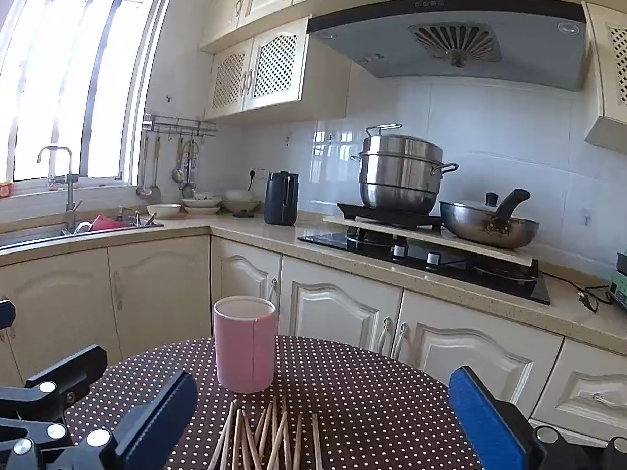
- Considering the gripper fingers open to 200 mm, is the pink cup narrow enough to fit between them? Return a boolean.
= true
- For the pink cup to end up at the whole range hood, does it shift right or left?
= right
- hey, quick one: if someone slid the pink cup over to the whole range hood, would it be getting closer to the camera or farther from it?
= farther
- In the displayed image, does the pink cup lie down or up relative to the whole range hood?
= down
